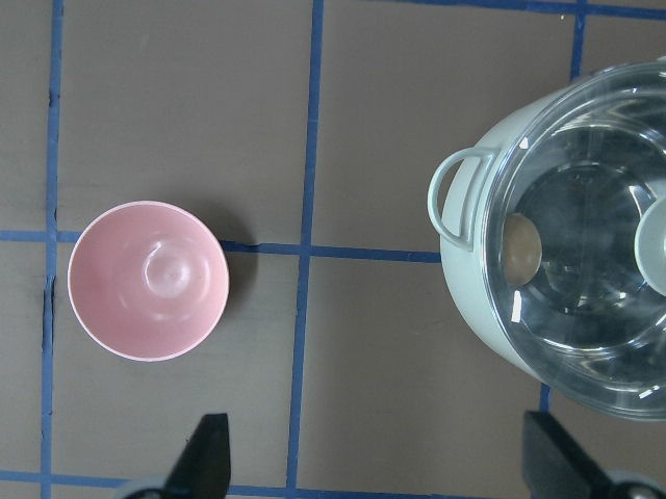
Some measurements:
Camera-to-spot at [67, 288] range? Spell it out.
four hundred fifty-nine millimetres
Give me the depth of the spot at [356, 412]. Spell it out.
four hundred sixty-five millimetres
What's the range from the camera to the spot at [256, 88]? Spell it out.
four hundred forty-eight millimetres
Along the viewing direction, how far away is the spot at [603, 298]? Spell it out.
four hundred eighteen millimetres
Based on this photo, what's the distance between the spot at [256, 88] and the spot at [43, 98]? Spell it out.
two hundred millimetres
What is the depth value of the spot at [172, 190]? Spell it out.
four hundred fifty-four millimetres
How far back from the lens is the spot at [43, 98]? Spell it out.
four hundred forty-seven millimetres
